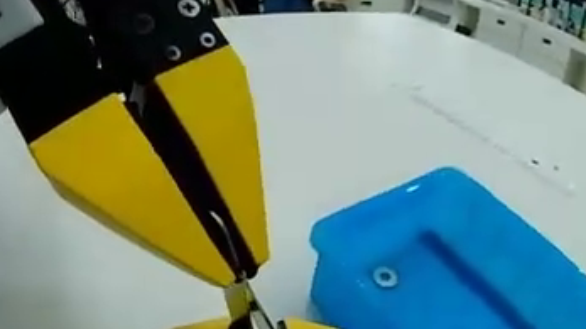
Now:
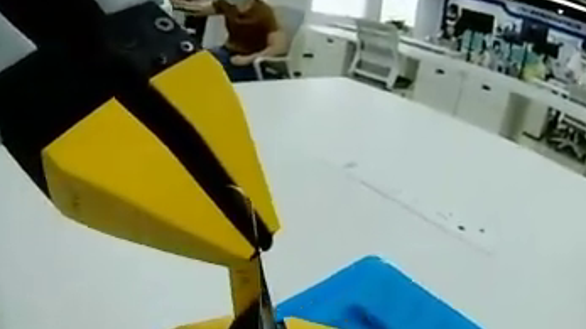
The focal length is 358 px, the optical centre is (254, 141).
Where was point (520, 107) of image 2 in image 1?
[581, 65]
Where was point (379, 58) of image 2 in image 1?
[439, 5]
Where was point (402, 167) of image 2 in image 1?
[471, 98]
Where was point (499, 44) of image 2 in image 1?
[558, 3]
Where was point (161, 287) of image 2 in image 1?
hidden
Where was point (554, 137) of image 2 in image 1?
out of view
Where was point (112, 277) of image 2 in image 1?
hidden
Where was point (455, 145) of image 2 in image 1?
[522, 84]
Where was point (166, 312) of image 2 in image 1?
hidden
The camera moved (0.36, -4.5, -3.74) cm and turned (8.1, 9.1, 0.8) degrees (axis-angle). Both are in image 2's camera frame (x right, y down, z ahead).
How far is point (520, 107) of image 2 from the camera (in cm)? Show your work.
Same point in image 1: (581, 65)
Lens distortion: too large to triangulate
Depth by eye ≈ 233.6 cm
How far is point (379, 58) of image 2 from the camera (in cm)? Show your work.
Same point in image 1: (439, 5)
Lens distortion: too large to triangulate
Depth by eye ≈ 288.8 cm
